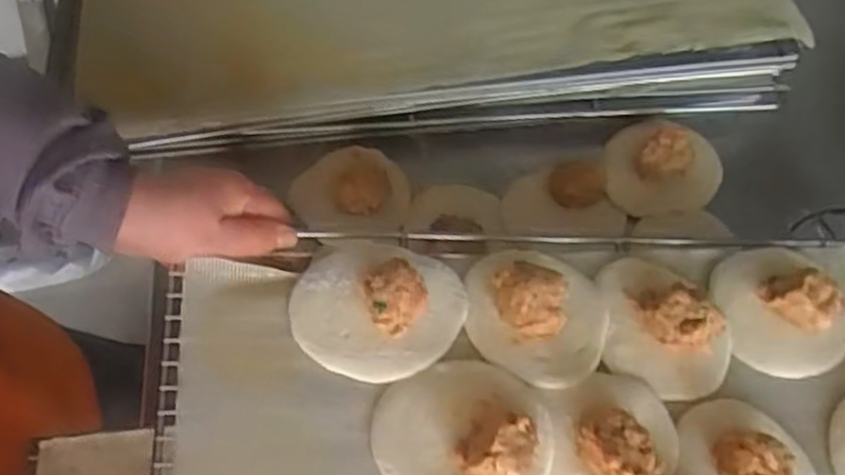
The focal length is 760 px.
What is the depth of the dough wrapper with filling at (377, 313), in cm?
45.4
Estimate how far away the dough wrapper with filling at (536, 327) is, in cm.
46.3
